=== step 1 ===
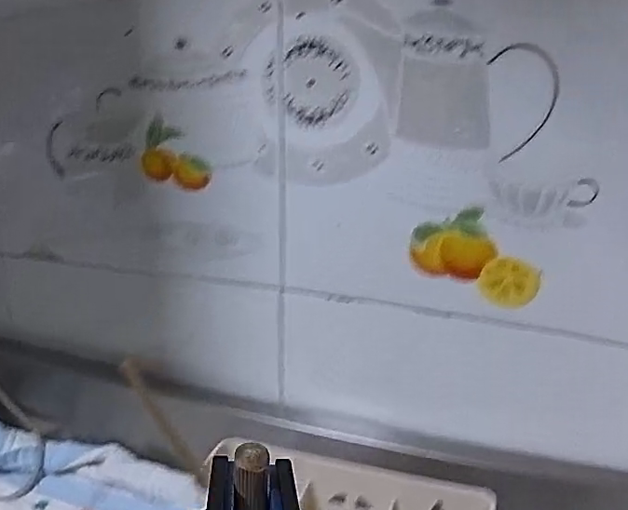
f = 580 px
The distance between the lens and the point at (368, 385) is 46 centimetres.
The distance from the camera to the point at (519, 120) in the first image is 37 centimetres.
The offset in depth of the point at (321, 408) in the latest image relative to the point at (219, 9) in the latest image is 8 centimetres.
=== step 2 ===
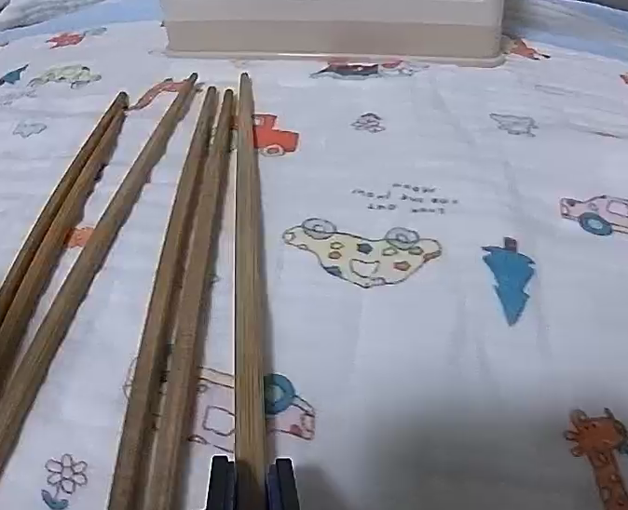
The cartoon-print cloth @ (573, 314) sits 16 centimetres from the camera.
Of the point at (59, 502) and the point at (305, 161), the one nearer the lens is the point at (59, 502).
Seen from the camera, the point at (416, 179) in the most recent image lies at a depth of 21 centimetres.
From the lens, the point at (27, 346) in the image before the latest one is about 57 centimetres away.
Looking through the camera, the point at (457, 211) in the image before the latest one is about 40 centimetres away.
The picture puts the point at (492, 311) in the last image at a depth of 17 centimetres.
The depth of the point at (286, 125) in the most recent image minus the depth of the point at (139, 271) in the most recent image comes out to 6 centimetres.
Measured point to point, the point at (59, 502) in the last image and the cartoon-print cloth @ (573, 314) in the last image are 16 centimetres apart.
